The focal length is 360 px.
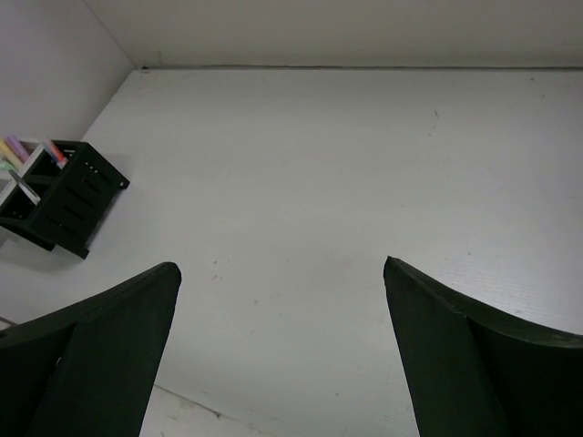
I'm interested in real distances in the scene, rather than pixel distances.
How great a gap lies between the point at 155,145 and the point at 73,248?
287mm

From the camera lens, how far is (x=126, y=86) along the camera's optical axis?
3.217ft

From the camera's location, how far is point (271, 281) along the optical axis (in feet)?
1.870

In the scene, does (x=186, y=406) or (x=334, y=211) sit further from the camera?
(x=334, y=211)

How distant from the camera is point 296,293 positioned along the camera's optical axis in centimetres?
54.9

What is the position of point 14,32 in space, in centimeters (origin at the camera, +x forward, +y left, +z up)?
(77.9, 61.0, 41.3)

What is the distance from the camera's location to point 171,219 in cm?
69.1

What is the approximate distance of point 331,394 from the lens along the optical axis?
46.6cm

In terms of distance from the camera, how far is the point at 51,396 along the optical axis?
0.072m

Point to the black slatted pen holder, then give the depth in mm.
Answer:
(73, 196), 655 mm

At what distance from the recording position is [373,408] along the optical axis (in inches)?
17.55

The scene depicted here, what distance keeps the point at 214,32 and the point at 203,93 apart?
142mm

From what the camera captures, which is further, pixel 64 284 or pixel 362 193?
pixel 64 284

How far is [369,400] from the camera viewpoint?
1.481 ft

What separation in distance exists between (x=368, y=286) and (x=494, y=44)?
506 mm

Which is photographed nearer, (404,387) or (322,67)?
(404,387)

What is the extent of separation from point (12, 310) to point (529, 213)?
35.97 inches

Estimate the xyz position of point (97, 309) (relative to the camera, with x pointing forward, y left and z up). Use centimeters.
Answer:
(9.2, 5.1, -2.3)
